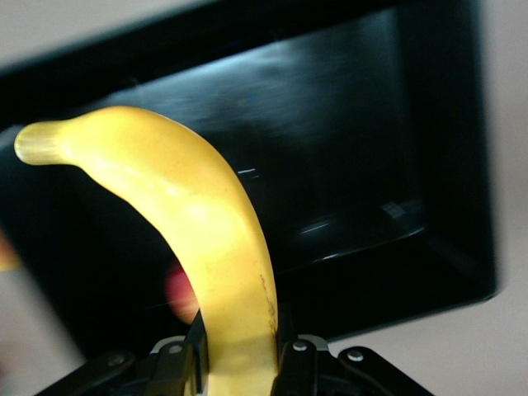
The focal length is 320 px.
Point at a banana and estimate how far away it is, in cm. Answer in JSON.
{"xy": [158, 165], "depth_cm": 11.0}
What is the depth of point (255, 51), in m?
0.263
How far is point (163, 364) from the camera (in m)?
0.106
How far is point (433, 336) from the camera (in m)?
0.371
